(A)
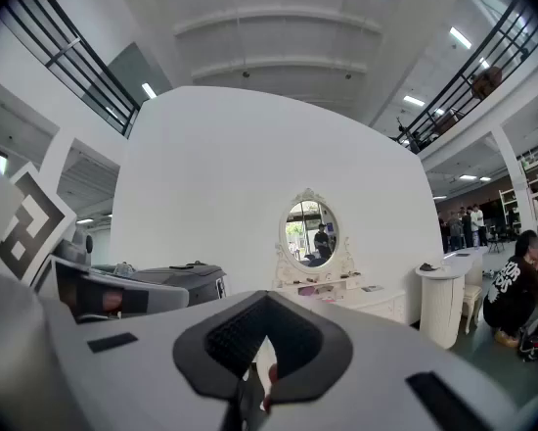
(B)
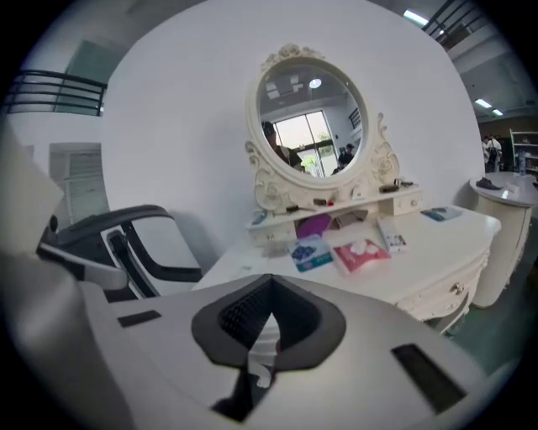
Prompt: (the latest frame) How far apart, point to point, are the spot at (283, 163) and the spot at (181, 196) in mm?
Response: 586

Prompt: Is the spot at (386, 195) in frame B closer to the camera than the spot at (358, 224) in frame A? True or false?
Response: true

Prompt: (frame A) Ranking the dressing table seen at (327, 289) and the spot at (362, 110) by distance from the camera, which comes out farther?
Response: spot at (362, 110)

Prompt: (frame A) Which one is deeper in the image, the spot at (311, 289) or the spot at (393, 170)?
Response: spot at (393, 170)

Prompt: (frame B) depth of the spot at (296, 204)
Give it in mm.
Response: 513

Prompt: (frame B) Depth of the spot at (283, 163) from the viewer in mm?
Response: 479

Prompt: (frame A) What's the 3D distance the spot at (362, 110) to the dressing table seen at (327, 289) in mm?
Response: 5301

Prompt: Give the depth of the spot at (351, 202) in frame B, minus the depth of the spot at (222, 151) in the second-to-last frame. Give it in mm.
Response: -914

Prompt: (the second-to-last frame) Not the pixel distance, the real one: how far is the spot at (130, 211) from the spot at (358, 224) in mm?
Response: 2133

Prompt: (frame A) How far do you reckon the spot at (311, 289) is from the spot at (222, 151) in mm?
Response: 1417

